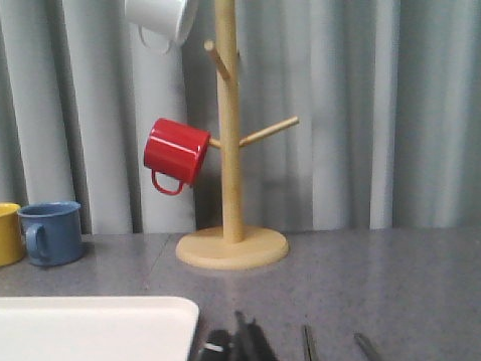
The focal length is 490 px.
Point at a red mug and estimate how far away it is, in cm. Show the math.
Position in the image: (176, 146)
Edge pixels: (145, 149), (201, 167)
Apparent size = √((201 - 145)² + (167 - 149)²) = 59 px
Actual size ≈ 7.1 cm
Distance = focal length × actual size / apparent size = 490 × 7.1 / 59 = 59.0 cm
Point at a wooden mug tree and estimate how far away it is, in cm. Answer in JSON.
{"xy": [232, 245], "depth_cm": 63.9}
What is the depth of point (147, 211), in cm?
74.2
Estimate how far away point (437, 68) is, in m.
0.677
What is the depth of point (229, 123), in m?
0.600
